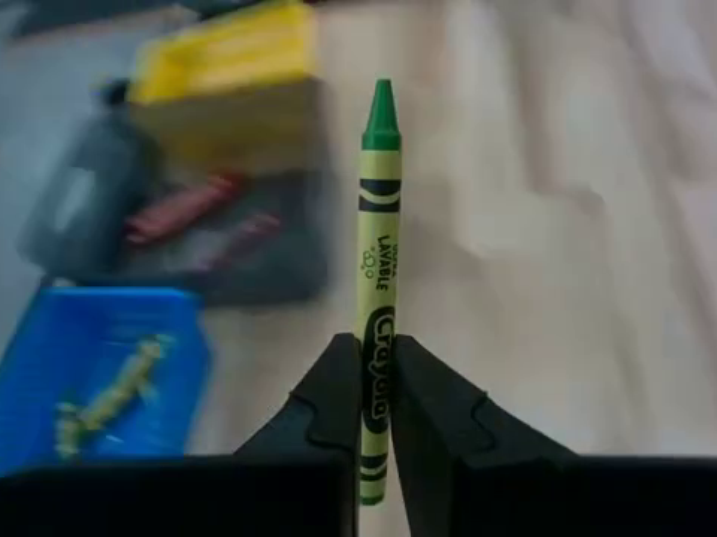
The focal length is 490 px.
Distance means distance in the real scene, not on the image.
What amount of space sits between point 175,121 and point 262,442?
0.370m

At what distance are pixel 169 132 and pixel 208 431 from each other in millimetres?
242

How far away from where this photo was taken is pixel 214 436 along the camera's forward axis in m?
0.288

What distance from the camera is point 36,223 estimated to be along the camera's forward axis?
1.017ft

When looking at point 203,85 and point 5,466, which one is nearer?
point 5,466

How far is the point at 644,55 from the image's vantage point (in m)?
0.373

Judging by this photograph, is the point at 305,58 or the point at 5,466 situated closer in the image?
the point at 5,466

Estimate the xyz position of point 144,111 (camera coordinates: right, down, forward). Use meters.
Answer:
(-0.168, -0.123, 0.368)

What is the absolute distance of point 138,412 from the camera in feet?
0.994

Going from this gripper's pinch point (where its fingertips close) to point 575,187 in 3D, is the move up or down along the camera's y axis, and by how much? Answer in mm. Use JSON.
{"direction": "up", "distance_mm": 73}

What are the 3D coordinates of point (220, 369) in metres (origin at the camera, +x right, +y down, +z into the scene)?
(-0.091, 0.066, 0.311)

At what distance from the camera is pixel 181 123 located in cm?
37.8

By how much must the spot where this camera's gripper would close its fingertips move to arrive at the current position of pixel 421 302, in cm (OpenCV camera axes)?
(3.5, 0.1, 19.6)

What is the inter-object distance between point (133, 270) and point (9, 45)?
3102 millimetres

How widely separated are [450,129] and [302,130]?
0.374 feet

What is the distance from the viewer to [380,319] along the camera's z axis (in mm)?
90

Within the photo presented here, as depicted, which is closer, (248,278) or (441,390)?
(441,390)

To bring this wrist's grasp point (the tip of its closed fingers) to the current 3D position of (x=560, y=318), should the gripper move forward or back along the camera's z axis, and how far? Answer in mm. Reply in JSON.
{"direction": "forward", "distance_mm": 172}

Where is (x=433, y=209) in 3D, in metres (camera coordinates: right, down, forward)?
(0.052, -0.041, 0.341)

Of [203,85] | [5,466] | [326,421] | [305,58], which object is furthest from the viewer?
[203,85]

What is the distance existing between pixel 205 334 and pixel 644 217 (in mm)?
283

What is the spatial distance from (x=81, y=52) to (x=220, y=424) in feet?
8.912

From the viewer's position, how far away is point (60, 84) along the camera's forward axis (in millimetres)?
2231

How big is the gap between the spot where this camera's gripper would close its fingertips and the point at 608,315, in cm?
21.5

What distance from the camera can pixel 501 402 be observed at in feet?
0.868

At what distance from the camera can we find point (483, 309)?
0.966 ft

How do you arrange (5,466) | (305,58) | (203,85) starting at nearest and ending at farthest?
(5,466), (305,58), (203,85)
